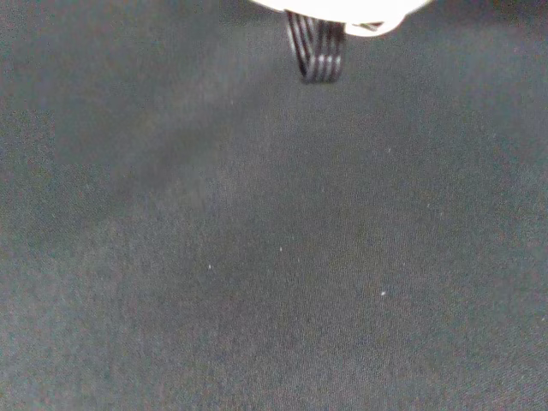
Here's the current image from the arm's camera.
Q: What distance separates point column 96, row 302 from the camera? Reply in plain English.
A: That's 21.8 cm.
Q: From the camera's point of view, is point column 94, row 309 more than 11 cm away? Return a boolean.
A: true
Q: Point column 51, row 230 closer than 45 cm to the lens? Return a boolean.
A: true
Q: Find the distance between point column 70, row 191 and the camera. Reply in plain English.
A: Roughly 22.6 cm.
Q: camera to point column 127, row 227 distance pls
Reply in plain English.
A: The camera is 22.1 cm from point column 127, row 227.
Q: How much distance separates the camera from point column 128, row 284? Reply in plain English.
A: Depth: 21.8 cm.
